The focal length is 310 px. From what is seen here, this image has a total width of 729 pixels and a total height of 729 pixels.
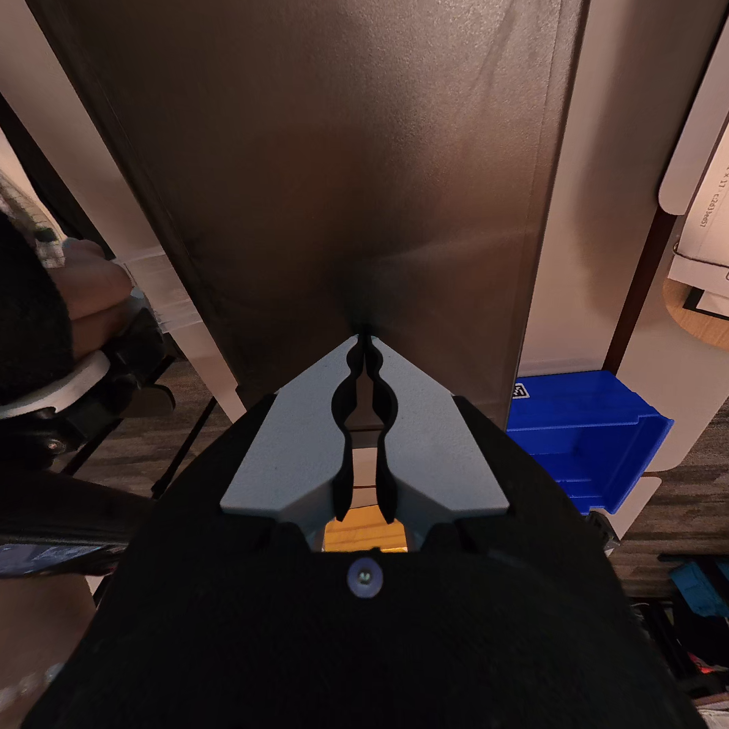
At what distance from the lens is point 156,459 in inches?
78.56

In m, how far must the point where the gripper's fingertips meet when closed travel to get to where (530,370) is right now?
0.361

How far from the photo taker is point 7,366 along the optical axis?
0.325 feet

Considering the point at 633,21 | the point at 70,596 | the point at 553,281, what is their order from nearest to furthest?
the point at 70,596, the point at 633,21, the point at 553,281

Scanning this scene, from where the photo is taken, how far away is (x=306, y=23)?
8.7cm

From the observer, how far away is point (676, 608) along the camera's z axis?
2.470m

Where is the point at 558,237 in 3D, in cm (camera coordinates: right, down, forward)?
(20.2, -13.3, 31.9)

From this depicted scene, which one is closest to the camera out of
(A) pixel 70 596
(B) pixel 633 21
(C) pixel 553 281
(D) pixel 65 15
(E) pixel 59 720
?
(E) pixel 59 720

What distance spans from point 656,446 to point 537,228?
15.50 inches

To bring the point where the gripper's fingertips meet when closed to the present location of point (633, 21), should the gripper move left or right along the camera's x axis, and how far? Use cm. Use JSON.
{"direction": "right", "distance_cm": 19.6}

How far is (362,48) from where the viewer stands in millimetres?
90

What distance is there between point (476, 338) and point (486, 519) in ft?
0.348

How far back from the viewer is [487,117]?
0.101 m

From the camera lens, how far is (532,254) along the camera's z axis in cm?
12.8

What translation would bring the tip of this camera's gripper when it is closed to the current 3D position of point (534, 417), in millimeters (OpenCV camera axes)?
(205, 79, 215)

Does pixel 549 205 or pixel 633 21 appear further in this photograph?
pixel 633 21

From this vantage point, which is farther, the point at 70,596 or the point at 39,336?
the point at 70,596

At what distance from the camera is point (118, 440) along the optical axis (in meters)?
1.885

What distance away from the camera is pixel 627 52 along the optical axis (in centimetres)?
23.4

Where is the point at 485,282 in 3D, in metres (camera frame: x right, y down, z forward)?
(0.054, -0.037, 0.136)

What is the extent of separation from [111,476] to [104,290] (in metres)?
2.746

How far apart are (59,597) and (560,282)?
18.12 inches

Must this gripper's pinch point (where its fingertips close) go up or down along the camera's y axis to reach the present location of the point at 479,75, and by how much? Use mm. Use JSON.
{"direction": "up", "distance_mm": 75}

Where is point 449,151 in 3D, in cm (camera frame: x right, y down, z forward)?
(3.0, -7.5, 10.7)

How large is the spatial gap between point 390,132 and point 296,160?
3.4 centimetres

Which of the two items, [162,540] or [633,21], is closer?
[162,540]

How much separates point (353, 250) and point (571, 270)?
1.048 feet
